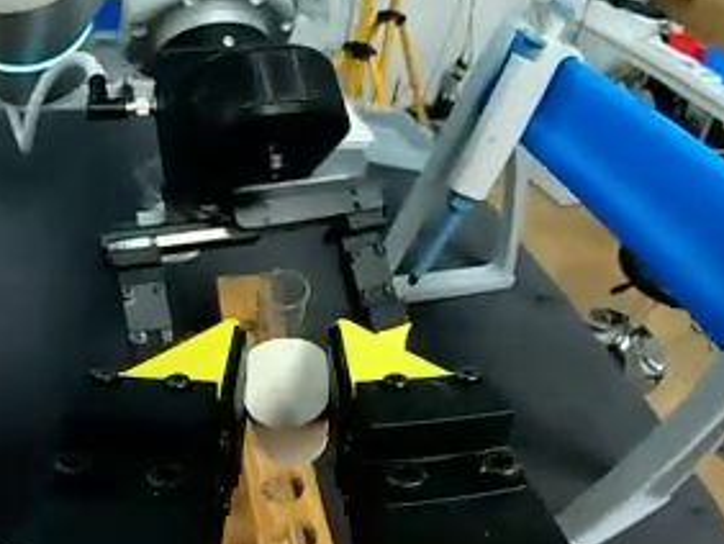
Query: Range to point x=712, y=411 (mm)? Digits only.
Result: 210
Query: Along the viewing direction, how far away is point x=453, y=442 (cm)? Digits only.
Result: 9
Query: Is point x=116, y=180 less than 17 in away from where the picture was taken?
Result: No.
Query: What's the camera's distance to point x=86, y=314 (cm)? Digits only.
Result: 43
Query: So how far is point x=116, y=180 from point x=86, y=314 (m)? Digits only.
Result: 0.21
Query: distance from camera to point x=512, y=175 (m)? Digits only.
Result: 0.46
